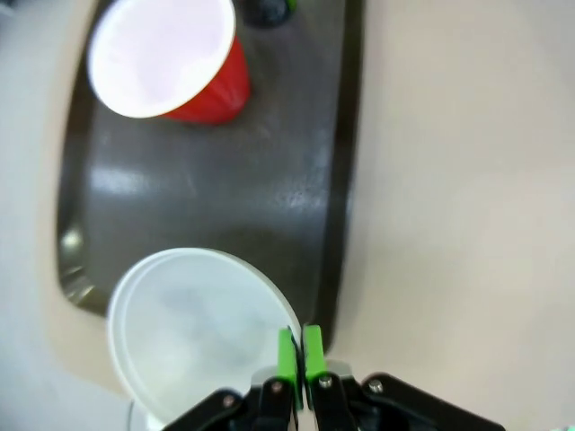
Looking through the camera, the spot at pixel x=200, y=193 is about 26 cm away.
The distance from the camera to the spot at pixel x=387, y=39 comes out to 24 cm.
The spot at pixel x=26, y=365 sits 30 cm from the camera.
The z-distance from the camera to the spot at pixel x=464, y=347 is 27 cm.
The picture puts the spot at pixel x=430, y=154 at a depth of 25 cm.
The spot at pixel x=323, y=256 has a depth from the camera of 26 cm.
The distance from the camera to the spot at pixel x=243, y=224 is 26 cm.
